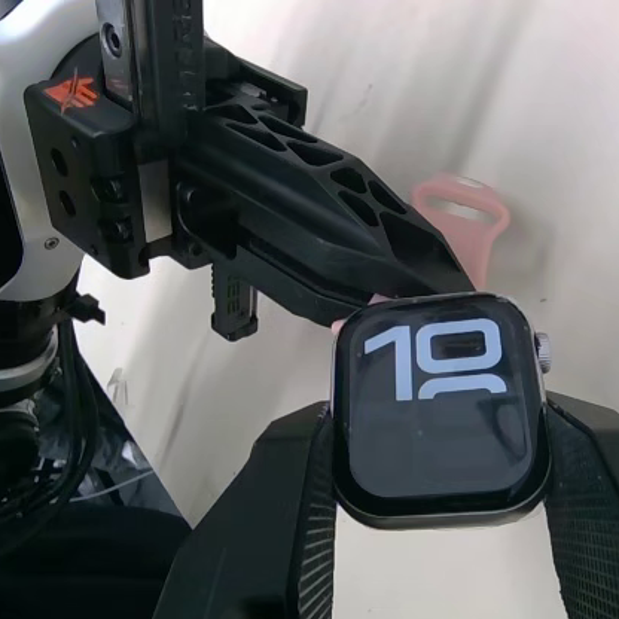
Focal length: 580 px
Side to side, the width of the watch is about 33 mm.
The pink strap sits 195 mm from the camera.
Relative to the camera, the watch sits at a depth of 90 mm.
